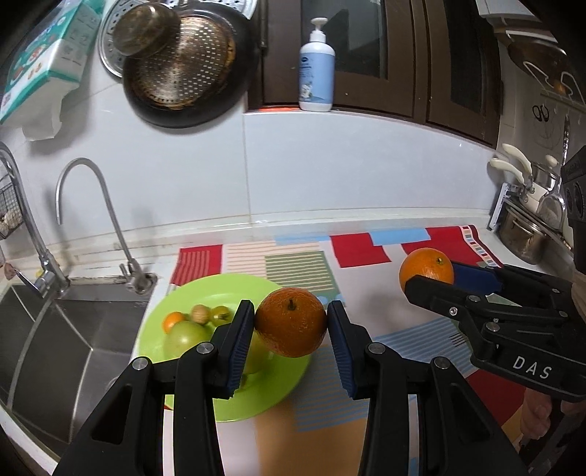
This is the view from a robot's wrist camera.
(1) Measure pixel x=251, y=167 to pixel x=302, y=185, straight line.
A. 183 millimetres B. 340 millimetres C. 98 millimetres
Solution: C
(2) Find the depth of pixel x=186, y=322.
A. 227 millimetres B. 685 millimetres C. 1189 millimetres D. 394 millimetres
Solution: A
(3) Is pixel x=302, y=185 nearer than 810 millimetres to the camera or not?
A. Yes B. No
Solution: A
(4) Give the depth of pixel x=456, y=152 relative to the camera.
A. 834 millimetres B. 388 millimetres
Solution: B
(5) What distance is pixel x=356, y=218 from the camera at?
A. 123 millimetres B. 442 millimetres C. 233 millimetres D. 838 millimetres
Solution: B
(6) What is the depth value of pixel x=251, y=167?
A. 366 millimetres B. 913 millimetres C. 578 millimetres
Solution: A
